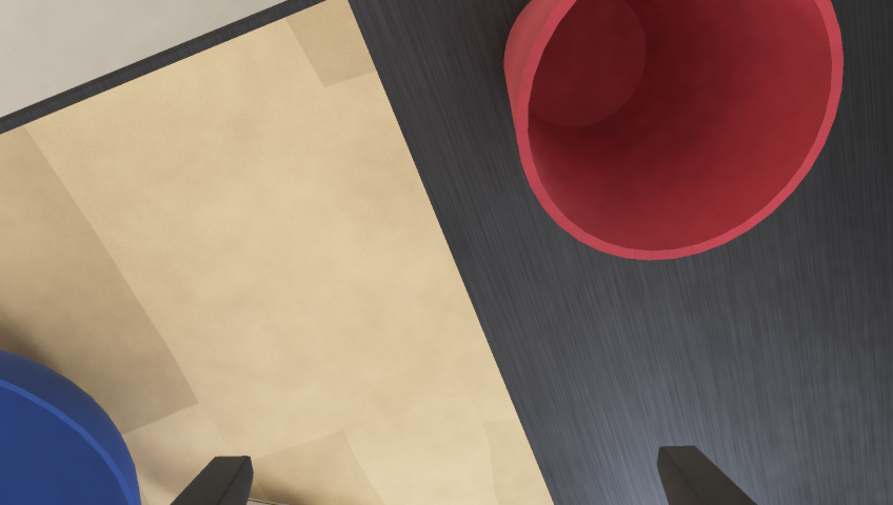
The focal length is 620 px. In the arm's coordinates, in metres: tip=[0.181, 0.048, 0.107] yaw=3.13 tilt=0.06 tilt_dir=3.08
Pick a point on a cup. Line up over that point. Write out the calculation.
Cup: at (670, 115)
Where the gripper would land: (423, 198)
Gap right in the picture ≈ 0.091 m
Gap up in the picture ≈ 0.042 m
Picture right, in the arm's axes = (cos(yaw), sin(yaw)) = (cos(3.13), sin(3.13)) = (-1.000, 0.012)
Picture up, in the arm's axes = (-sin(yaw), cos(yaw)) = (-0.012, -1.000)
Move = gap right × picture right + gap up × picture up = 0.091 × (-1.000, 0.012) + 0.042 × (-0.012, -1.000) = (-0.092, -0.041) m
Target = tip + move = (0.181, 0.048) + (-0.092, -0.041) = (0.089, 0.007) m
Length of the move = √((-0.092)² + (-0.041)²) = 0.101 m
Lined up already (within 0.02 m)? 0.101 ≥ 0.02, so no
